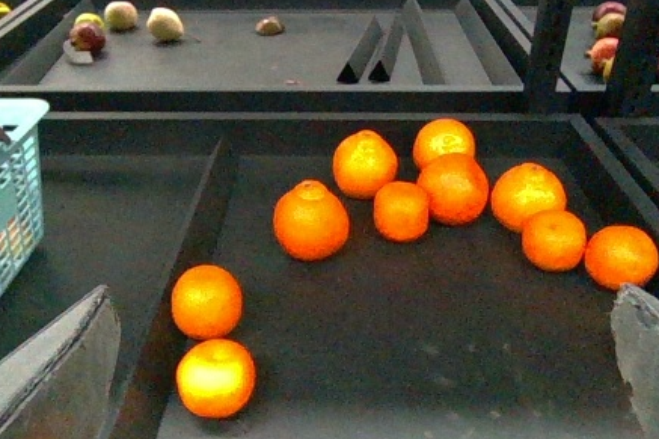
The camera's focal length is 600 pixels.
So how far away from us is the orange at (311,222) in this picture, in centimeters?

It's 74.4 centimeters away.

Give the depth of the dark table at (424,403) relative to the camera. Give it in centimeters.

Somewhere near 58.9 centimeters.

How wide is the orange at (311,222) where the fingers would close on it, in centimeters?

About 9.6 centimeters.

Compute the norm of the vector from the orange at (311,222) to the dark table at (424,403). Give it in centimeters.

Roughly 25.1 centimeters in a straight line.

